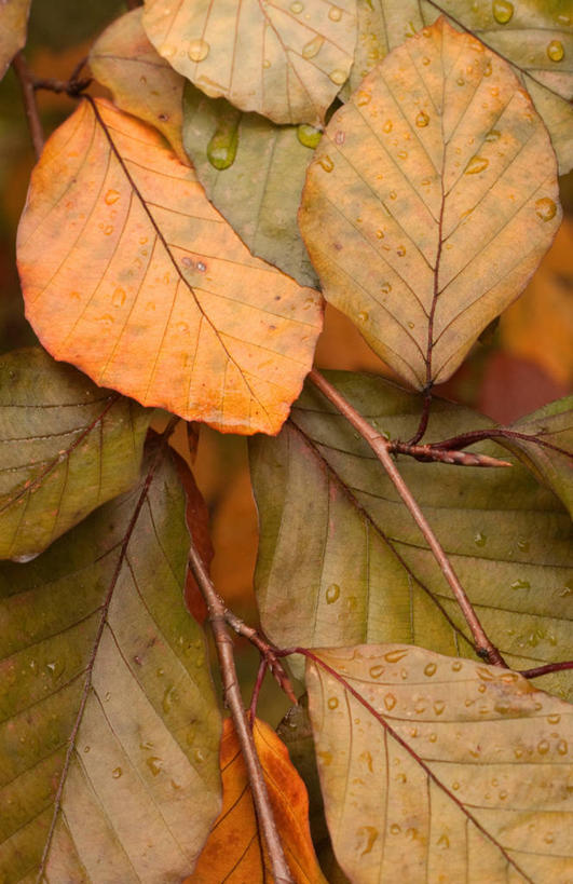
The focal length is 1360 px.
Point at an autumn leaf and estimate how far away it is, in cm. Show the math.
Location: (432, 201)
Endpoints: (406, 379), (454, 32)
Size in the image = √((454 - 406)² + (379 - 32)²) = 350 px
Real size ≈ 6.9 cm
Depth = focal length × real size / size in the image = 1360 × 6.9 / 350 = 26.8 cm
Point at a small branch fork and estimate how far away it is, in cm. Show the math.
Location: (414, 513)
Endpoints: (313, 368), (503, 664)
Size in the image = √((503 - 313)² + (664 - 368)²) = 352 px
Real size ≈ 7.0 cm
Depth = focal length × real size / size in the image = 1360 × 7.0 / 352 = 27.0 cm
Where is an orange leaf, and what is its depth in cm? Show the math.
Location: (158, 281)
Endpoints: (41, 158), (284, 417)
Size in the image = √((284 - 41)² + (417 - 158)²) = 355 px
Real size ≈ 7.1 cm
Depth = focal length × real size / size in the image = 1360 × 7.1 / 355 = 27.2 cm
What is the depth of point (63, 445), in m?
0.273
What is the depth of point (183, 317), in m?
0.270
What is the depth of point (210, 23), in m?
0.276
